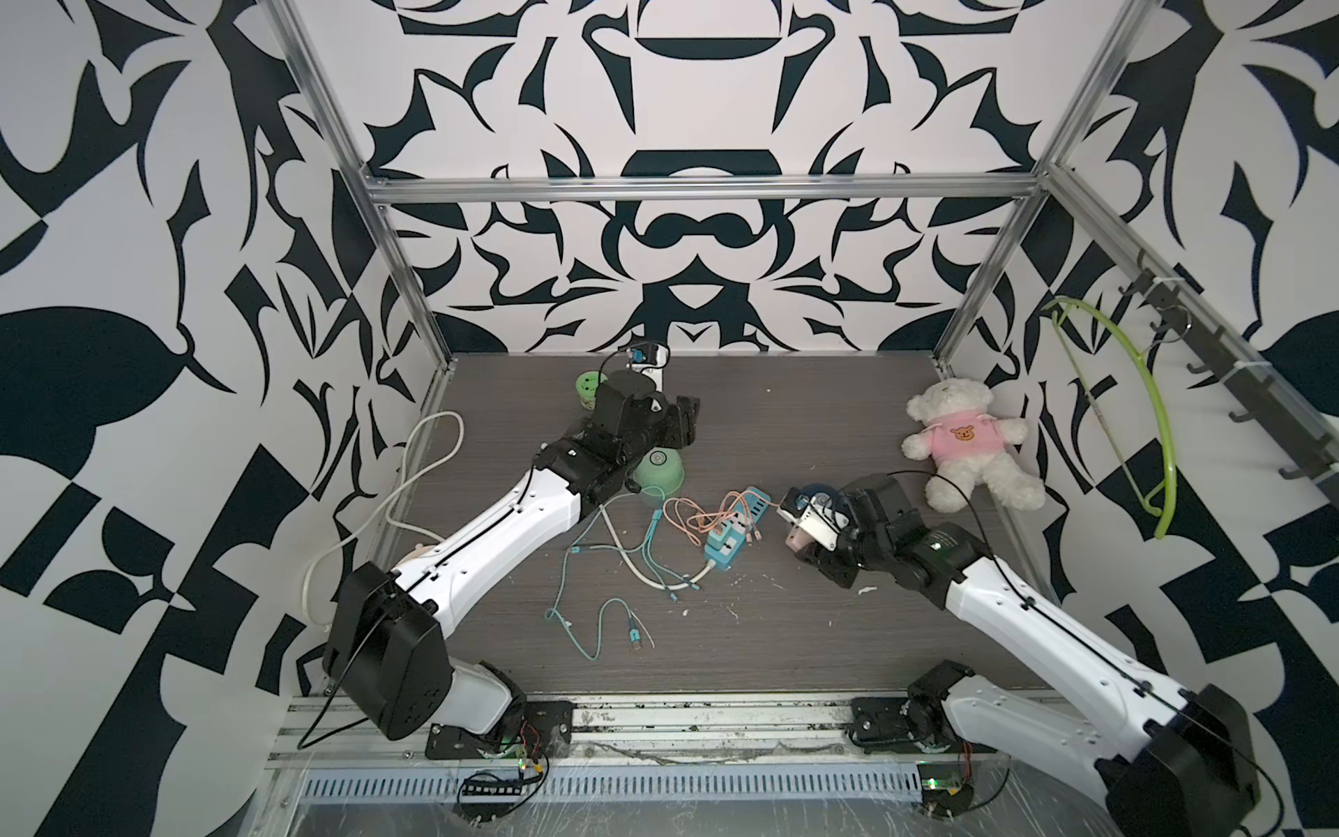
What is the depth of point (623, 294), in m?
1.141
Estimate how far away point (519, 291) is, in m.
1.133
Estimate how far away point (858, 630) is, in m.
0.849
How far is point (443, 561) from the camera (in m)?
0.455
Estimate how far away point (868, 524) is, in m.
0.638
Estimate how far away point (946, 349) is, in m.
1.230
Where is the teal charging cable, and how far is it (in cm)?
(631, 520), 94.7 cm
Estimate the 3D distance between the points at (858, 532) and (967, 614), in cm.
16.7
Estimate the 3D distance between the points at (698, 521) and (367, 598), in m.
0.578
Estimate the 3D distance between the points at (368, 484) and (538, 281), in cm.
51.0
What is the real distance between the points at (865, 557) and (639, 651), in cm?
38.2
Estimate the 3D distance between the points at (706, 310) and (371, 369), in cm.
68.2
